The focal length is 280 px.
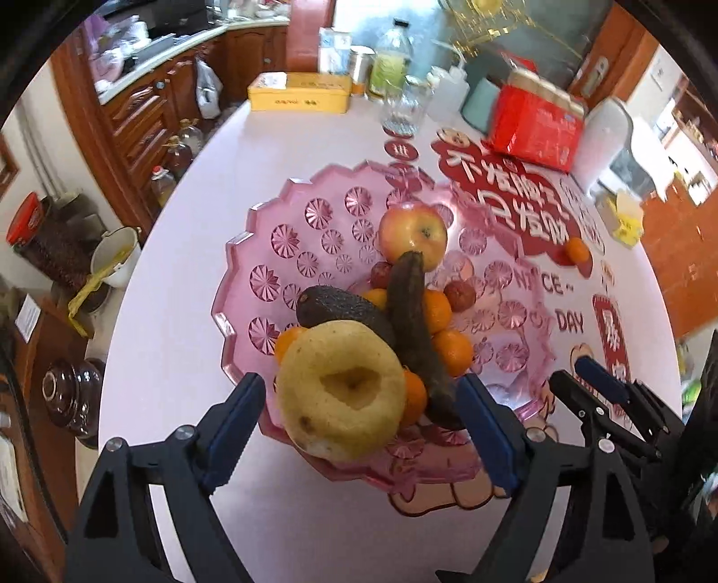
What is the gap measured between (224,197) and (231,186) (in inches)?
0.80

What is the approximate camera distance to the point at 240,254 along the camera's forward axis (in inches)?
7.46

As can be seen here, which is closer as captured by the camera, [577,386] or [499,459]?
[499,459]

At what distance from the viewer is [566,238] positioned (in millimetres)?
380

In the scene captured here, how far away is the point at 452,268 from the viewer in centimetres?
26.9

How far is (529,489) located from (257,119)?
53.6 centimetres

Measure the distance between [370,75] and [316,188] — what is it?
395 mm

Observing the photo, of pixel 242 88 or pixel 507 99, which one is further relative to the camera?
pixel 242 88

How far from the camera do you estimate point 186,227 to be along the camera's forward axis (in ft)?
0.871

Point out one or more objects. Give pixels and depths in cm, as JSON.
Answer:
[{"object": "yellow pear", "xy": [341, 395], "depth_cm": 12.0}, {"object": "pink fruit tray", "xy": [269, 250], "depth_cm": 21.0}]

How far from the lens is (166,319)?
0.220 meters

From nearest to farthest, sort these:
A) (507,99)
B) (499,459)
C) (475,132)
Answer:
(499,459)
(507,99)
(475,132)

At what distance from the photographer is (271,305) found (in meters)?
0.202

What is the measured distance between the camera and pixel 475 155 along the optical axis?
425mm

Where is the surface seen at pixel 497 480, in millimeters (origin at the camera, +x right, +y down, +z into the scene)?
(44, 56, 65)

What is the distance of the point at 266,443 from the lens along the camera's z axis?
0.635 feet

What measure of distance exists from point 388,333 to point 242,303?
10.5 cm

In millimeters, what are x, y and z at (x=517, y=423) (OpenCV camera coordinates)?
(54, 41, 76)
